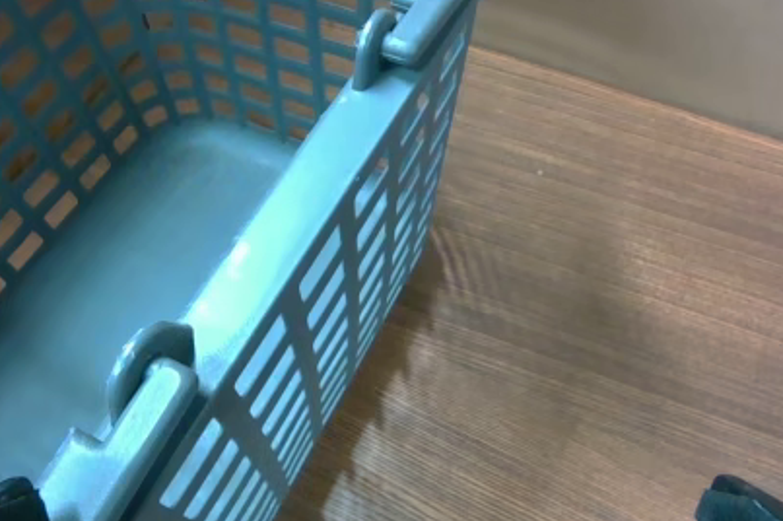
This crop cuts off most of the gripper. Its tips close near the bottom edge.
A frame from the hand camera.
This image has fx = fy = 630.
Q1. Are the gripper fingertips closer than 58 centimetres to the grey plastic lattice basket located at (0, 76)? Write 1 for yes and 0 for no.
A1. 1

